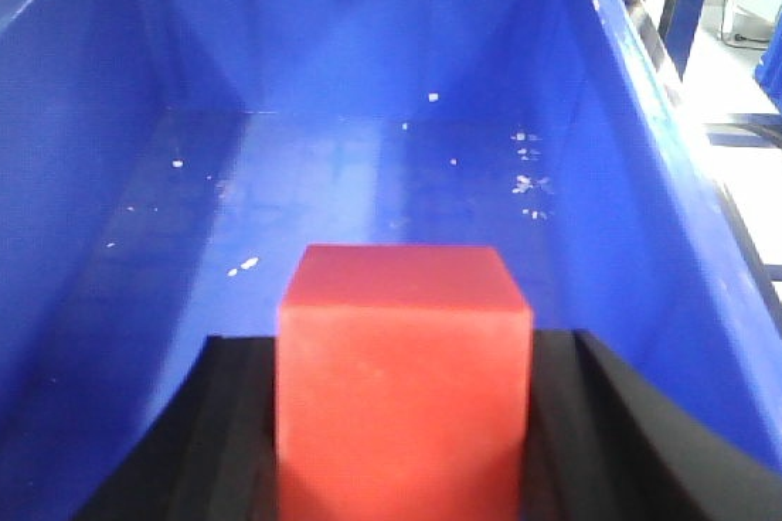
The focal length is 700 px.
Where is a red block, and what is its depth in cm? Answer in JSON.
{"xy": [403, 394], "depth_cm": 9.6}
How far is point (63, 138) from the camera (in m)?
0.433
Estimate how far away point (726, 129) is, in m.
1.033
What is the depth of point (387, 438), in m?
0.098
